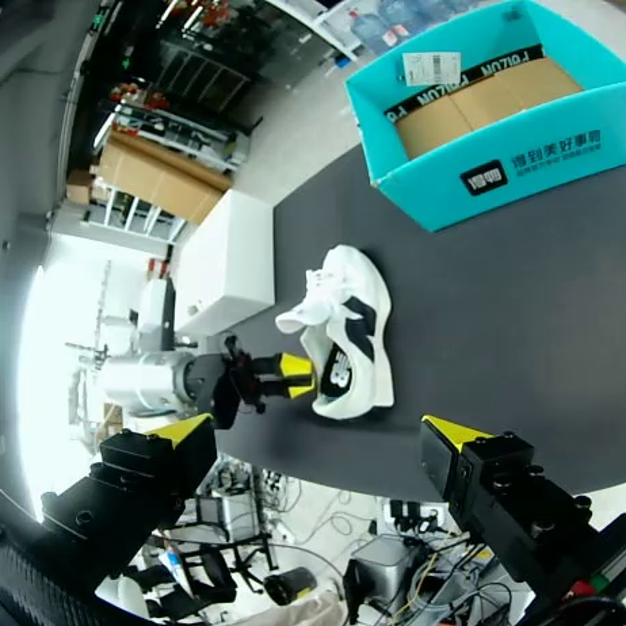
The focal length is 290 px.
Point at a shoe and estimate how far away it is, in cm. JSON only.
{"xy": [342, 312], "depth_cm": 41.6}
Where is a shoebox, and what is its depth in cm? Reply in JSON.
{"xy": [499, 107], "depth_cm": 31.7}
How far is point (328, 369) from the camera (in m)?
0.44
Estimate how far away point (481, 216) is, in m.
0.35
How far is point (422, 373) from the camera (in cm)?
39.9
